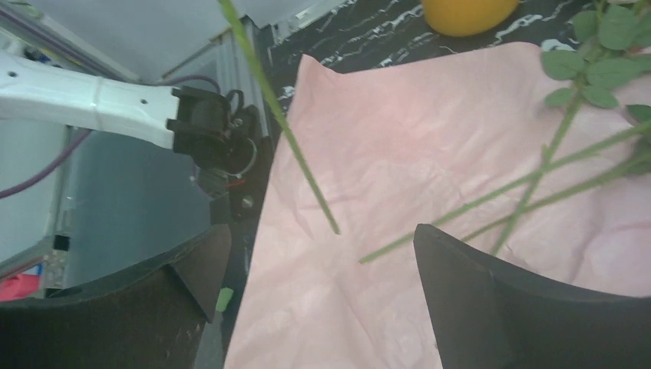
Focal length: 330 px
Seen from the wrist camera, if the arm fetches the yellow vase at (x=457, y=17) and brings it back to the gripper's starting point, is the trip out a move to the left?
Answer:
no
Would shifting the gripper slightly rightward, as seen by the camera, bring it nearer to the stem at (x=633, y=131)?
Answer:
yes
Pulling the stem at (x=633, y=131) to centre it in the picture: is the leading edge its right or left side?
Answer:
left
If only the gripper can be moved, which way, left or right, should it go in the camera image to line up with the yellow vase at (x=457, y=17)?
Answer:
right
